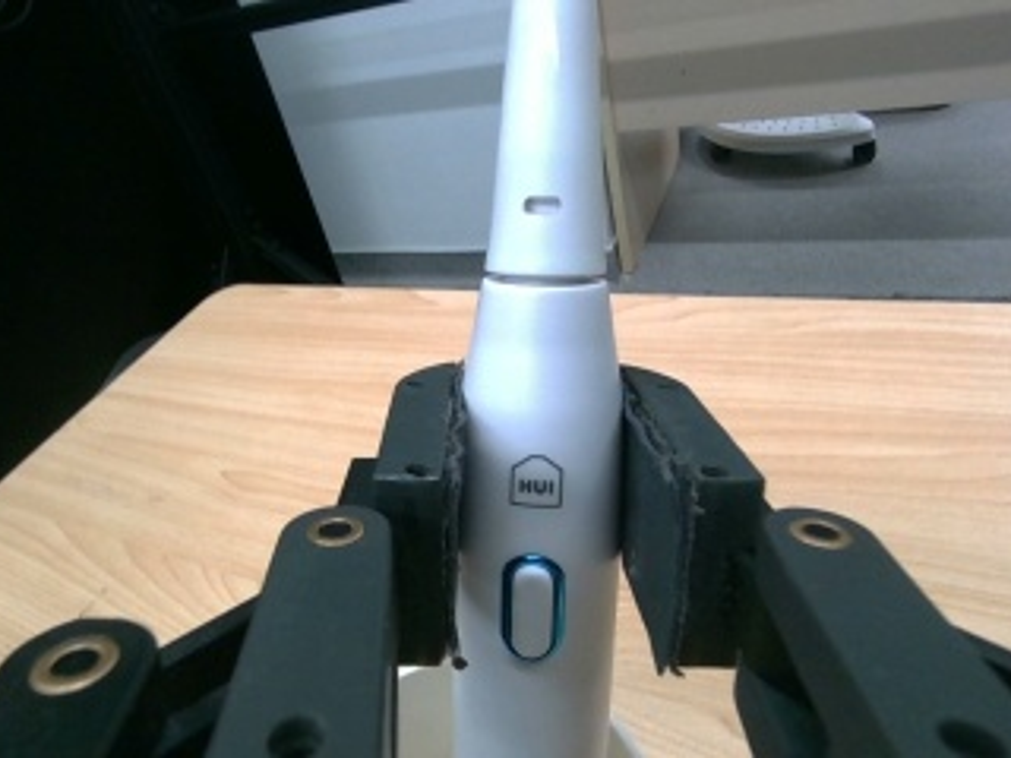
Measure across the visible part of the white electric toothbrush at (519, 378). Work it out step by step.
Real size ≈ 2.0 cm
Endpoints: (466, 377), (617, 380)
Size in the image = √((617 − 466)² + (380 − 377)²) = 151 px
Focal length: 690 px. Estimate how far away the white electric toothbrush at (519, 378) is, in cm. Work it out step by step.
Distance = focal length × real size ÷ size in the image = 690 × 2.0 ÷ 151 = 9.1 cm
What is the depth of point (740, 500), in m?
0.07
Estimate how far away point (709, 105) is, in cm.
120.4
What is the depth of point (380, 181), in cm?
159.0
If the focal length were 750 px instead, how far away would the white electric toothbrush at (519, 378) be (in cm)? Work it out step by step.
Distance = focal length × real size ÷ size in the image = 750 × 2.0 ÷ 151 = 9.9 cm
